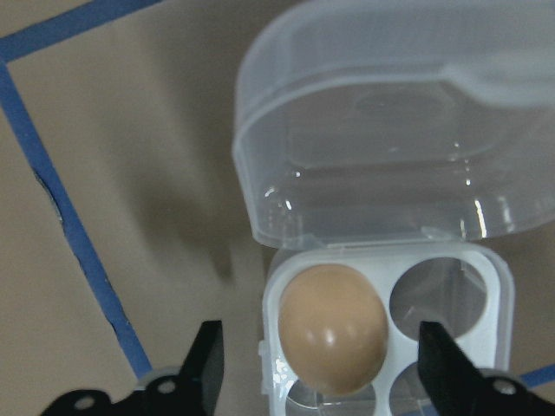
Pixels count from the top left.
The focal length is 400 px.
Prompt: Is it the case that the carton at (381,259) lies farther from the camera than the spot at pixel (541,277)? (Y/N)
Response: N

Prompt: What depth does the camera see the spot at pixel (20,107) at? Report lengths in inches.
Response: 7.0 inches

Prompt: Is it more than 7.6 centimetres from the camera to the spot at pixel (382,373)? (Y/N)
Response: Y

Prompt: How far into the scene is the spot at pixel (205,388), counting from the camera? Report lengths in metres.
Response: 0.118 metres

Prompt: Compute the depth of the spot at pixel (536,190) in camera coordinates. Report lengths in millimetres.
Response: 191 millimetres

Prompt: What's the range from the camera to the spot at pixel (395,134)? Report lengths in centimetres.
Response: 18.4 centimetres

